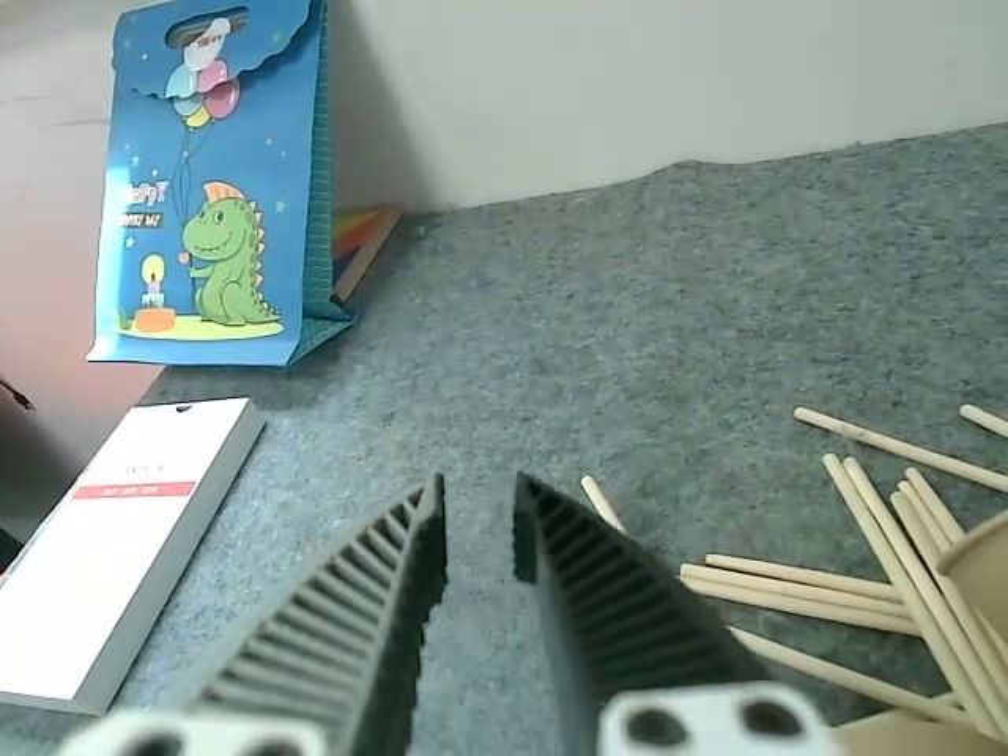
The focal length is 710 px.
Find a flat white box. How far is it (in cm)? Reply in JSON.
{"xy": [112, 552], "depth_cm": 38.5}
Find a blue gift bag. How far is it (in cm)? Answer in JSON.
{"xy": [213, 181], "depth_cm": 48.6}
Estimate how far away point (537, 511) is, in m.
0.119
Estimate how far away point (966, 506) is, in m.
0.271
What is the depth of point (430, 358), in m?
0.447
